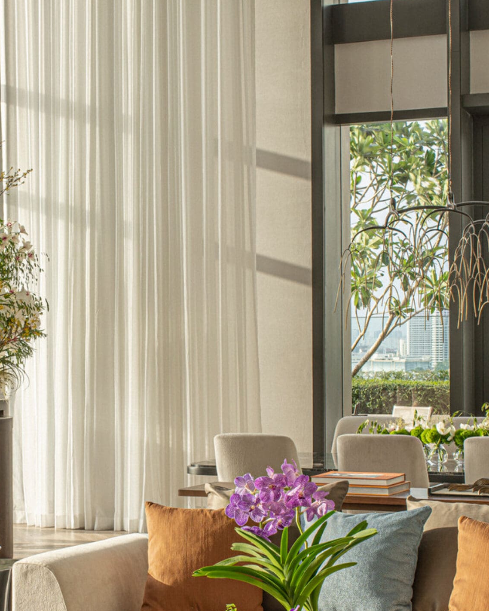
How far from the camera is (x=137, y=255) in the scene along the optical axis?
801cm

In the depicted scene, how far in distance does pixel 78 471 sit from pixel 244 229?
220 centimetres

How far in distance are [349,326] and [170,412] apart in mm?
1541

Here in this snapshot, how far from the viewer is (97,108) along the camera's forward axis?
26.8ft

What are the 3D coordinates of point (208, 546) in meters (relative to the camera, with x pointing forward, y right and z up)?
(3.59, -0.12, -0.81)

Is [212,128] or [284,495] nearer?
[284,495]

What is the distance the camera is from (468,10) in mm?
7969

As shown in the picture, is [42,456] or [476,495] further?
[42,456]

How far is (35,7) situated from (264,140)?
6.74 feet

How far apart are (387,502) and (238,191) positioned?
384 centimetres

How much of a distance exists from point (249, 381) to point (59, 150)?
2.28 meters

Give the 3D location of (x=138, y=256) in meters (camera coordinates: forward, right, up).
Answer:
(8.00, -0.78, 0.36)

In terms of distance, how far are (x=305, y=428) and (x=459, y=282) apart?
159 cm

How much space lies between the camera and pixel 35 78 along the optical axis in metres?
8.39

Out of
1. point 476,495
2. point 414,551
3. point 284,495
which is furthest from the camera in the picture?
point 476,495

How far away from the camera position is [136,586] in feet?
12.2

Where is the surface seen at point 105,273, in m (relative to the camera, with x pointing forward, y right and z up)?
(8.09, -1.04, 0.24)

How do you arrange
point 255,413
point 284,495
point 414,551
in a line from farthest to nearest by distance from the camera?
1. point 255,413
2. point 414,551
3. point 284,495

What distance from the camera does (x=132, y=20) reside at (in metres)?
8.15

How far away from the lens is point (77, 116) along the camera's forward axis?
822cm

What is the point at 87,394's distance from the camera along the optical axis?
8.07 m

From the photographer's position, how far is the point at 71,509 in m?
8.03

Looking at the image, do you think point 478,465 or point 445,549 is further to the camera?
point 478,465
